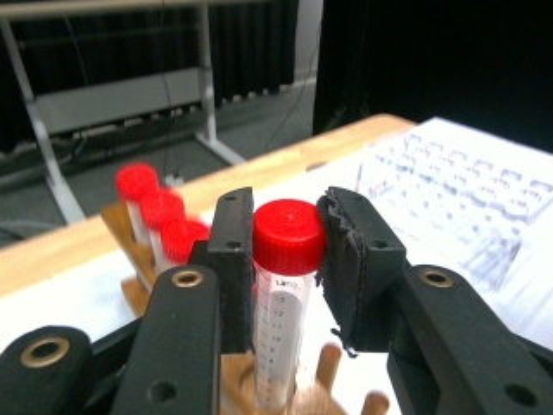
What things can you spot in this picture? I can see a black gripper, several tubes with red caps, a wooden rack, a clear holder-like object with rows of openings, a table with a white covering, and dark curtains behind.
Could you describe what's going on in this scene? A black two-jawed gripper is positioned around a clear tube with a red cap, above a table partly covered in white. More red-capped tubes stand to the left by a wooden rack, and a see-through object with rows of openings sits on the right. Behind the table are a grey floor, a metal-legged piece of furniture and dark curtains.
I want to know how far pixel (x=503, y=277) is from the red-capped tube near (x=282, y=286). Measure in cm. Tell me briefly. My estimate is 30.7 cm.
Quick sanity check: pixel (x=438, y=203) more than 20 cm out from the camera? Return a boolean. true
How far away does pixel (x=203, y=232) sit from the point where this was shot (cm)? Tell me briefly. Pixel (x=203, y=232) sits about 15.5 cm away.
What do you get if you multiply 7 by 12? 84
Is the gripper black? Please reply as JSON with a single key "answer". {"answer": "yes"}
